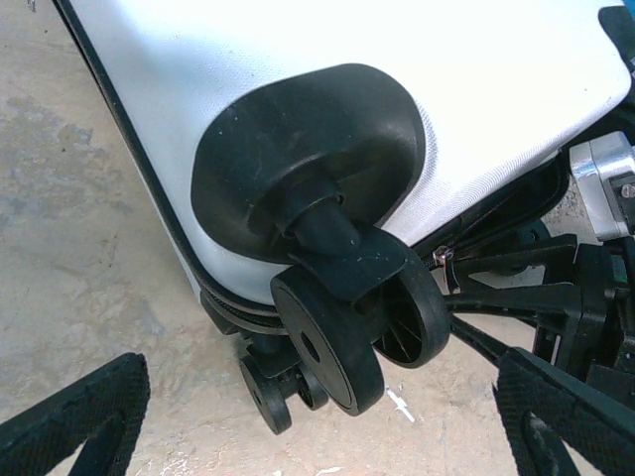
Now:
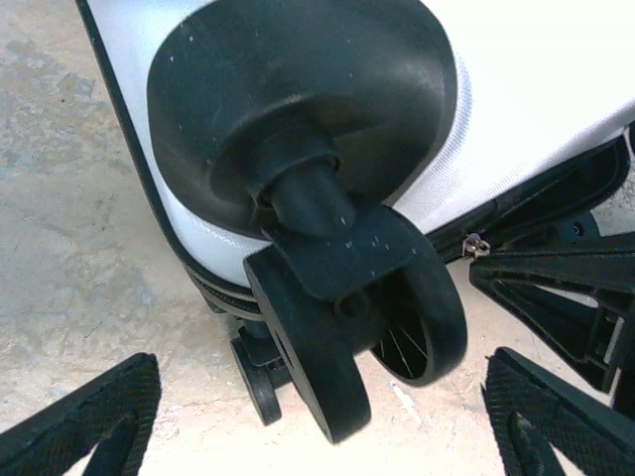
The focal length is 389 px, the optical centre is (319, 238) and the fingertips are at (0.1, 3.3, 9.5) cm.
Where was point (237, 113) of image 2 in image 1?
[273, 170]
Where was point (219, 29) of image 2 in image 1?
[256, 111]
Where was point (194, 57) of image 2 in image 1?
[239, 131]
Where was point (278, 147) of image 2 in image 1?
[300, 191]
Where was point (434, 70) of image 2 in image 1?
[407, 128]
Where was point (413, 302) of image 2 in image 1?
[407, 299]
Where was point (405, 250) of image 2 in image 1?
[400, 260]
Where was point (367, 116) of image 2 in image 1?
[361, 163]
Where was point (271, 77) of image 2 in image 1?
[296, 144]
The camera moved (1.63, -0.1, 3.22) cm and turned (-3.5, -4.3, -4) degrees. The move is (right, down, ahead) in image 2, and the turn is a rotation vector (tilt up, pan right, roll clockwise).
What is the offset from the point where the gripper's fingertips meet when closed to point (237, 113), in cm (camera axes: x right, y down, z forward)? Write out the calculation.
Same point in image 1: (273, 170)
Lens distortion: small
With the camera's turn undone = (273, 170) rotated by (3.5, 4.3, 4) degrees = (308, 144)
Shift in x = 308 - 237 = 71 px
Pixels from centre = 308 - 319 = -11 px
Depth = (focal length * move right - pixels from centre * move ahead) / shift = (389 * 1.63 - (-11) * 3.22) / 71 = (634.07 - (-35.42)) / 71 = 669.49 / 71 = 9.4 cm
Right of the camera = (x - centre x) * depth / focal length = (237 - 319) * 9.4 / 389 = -2.0 cm
Down from the camera = (y - centre y) * depth / focal length = (113 - 238) * 9.4 / 389 = -3.0 cm
From the fingertips = (right, down, depth) - fingertips = (-2.0, -3.0, 9.4) - (0.1, 3.3, 9.5) = (-2.1, -6.3, -0.1) cm
Between the fingers? no
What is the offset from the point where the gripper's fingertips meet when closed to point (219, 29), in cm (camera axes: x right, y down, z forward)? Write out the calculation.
Same point in image 1: (256, 111)
Lens distortion: small
With the camera's turn undone = (256, 111) rotated by (3.5, 4.3, 4) degrees = (295, 82)
Shift in x = 295 - 219 = 76 px
Pixels from centre = 295 - 319 = -24 px
Depth = (focal length * move right - pixels from centre * move ahead) / shift = (389 * 1.63 - (-24) * 3.22) / 76 = (634.07 - (-77.28)) / 76 = 711.35 / 76 = 9.4 cm
Right of the camera = (x - centre x) * depth / focal length = (219 - 319) * 9.4 / 389 = -2.4 cm
Down from the camera = (y - centre y) * depth / focal length = (29 - 238) * 9.4 / 389 = -5.1 cm
From the fingertips = (right, down, depth) - fingertips = (-2.4, -5.1, 9.4) - (0.1, 3.3, 9.5) = (-2.5, -8.4, -0.1) cm
Between the fingers? no
